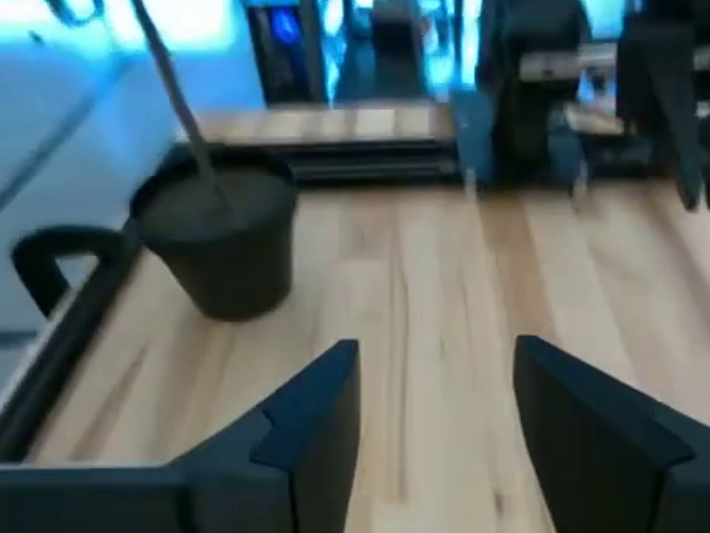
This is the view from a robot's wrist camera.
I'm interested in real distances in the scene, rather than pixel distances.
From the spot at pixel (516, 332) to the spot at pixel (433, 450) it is 4.7 in.
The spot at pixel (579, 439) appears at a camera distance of 3.0 in.
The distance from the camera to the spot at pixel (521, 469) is 12.8 in.
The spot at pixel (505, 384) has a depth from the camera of 14.6 in.
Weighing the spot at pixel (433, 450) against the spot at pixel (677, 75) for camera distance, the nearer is the spot at pixel (677, 75).
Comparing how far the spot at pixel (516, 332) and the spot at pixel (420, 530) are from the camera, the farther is the spot at pixel (516, 332).
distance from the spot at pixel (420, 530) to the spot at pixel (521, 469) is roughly 2.9 in
